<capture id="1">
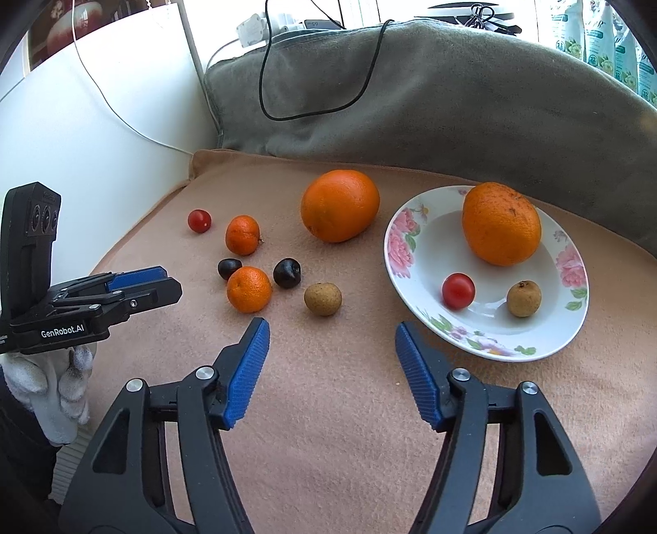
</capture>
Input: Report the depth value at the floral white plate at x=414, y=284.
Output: Around 166 mm.
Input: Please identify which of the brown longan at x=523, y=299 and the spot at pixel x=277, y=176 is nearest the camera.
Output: The brown longan at x=523, y=299.
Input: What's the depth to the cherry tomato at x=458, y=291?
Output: Around 156 mm.
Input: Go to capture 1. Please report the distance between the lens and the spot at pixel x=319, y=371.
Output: Around 158 mm.
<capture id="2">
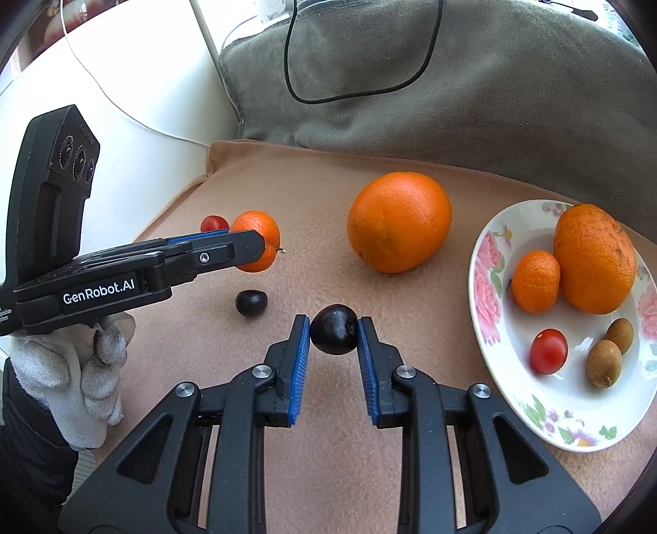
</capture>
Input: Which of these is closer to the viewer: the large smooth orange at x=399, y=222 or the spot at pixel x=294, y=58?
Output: The large smooth orange at x=399, y=222.
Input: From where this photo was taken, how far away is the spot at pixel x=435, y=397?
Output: Around 63 mm.
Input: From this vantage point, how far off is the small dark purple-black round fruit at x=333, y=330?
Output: Around 113 mm.
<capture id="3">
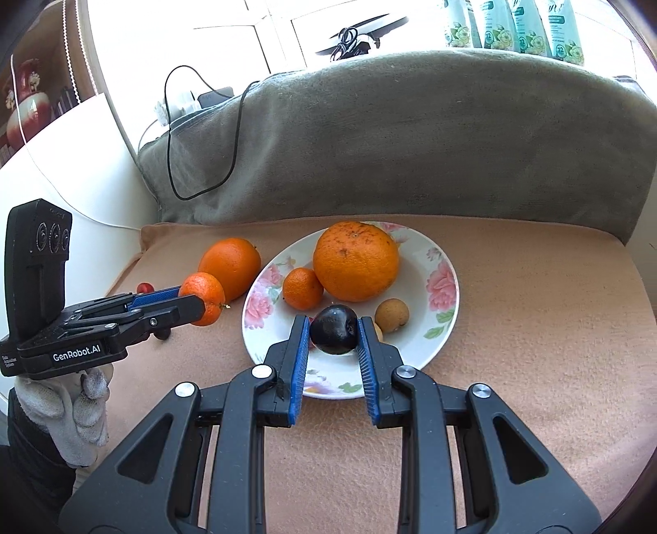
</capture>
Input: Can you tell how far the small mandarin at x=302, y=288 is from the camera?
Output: Around 212 mm.
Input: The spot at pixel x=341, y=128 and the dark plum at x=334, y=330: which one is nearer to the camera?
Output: The dark plum at x=334, y=330.
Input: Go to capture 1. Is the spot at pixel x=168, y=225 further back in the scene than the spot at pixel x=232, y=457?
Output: Yes.
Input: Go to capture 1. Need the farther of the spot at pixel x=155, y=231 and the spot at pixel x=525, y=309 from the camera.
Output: The spot at pixel x=155, y=231.
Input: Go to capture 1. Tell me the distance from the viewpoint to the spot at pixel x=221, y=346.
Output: Around 180 mm.
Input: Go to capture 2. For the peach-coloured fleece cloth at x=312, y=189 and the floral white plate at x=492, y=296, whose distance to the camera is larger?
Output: The peach-coloured fleece cloth.
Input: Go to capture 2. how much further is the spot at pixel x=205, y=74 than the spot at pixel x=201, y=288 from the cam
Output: Around 84 mm.
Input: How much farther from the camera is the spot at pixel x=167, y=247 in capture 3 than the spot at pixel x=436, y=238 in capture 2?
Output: 286 mm.
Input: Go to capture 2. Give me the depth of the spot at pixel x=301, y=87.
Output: Around 246 mm.
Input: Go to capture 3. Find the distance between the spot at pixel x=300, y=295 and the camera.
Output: Around 212 mm.
